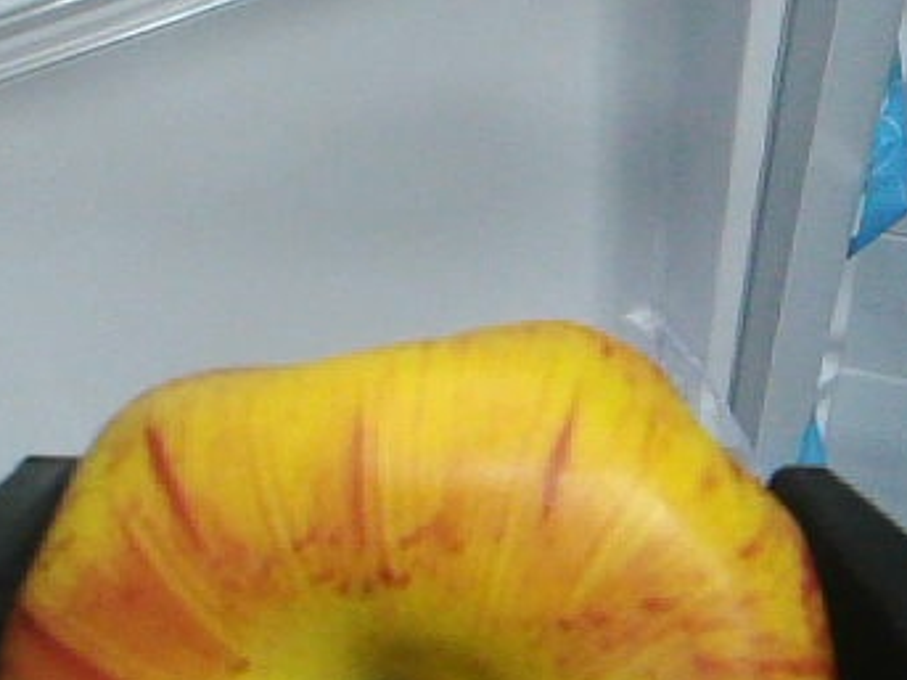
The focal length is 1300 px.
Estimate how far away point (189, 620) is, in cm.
9.0
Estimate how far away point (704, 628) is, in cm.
8.8
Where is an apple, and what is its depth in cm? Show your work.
Location: (440, 623)
Opposite edges: (11, 615), (823, 615)
Span in pixels = 823 - 11 = 812 px
Physical span: about 5.8 cm
Depth = focal length * physical span / span in pixels = 1300 * 5.8 / 812 = 9.3 cm
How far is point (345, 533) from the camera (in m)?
0.090
